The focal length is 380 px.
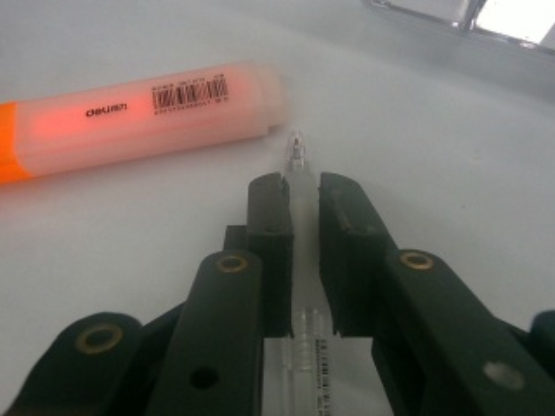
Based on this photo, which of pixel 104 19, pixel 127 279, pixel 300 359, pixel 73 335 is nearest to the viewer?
pixel 73 335

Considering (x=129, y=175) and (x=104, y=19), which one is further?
(x=104, y=19)

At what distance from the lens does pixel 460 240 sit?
110 mm

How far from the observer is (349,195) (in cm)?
9.1

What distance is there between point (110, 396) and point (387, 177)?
3.80 inches

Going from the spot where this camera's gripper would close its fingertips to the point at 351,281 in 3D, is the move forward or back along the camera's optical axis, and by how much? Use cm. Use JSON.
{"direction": "back", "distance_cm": 3.7}

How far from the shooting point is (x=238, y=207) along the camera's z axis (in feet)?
0.381

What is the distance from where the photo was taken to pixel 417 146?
0.123 metres

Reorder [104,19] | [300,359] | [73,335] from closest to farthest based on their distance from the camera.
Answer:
[73,335], [300,359], [104,19]

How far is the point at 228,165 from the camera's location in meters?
0.122

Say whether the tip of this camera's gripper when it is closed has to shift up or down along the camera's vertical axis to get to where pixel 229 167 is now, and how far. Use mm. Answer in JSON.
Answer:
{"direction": "up", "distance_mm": 20}

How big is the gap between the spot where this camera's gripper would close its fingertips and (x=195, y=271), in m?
0.034

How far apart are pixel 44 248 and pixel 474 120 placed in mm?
143

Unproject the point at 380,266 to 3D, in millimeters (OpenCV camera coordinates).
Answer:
(20, 11, 74)

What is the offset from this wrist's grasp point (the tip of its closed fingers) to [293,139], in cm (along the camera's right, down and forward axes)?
(-0.2, -2.9, 0.9)

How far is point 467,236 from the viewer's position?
0.111 metres

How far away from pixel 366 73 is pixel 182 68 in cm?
6.7

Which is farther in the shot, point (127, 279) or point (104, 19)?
point (104, 19)

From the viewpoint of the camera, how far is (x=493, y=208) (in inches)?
4.49

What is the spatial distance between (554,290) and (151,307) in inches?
4.40

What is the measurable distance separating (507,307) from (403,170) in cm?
4.8

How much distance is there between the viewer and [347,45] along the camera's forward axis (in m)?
0.140

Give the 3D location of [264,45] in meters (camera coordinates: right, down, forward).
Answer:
(-0.005, -0.061, 0.141)

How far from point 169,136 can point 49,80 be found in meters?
0.062

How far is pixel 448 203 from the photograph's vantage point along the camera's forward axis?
4.53 inches

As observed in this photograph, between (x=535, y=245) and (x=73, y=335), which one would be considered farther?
(x=535, y=245)

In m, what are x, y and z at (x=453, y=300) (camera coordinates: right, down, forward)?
(0.029, 0.015, 0.061)
